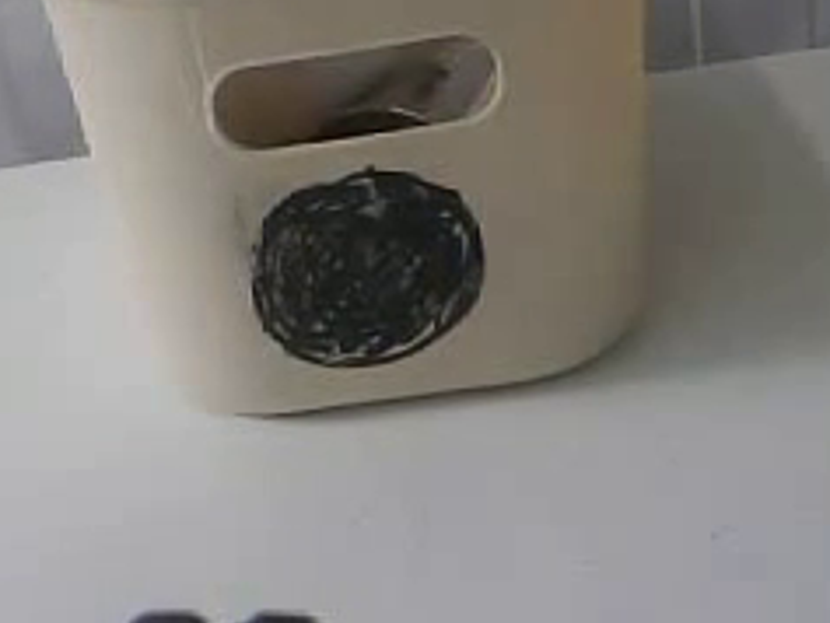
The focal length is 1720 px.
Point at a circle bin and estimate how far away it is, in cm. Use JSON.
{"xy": [453, 253], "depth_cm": 48.4}
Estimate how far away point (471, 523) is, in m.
0.461
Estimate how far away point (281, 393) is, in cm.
51.5
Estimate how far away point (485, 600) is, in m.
0.431
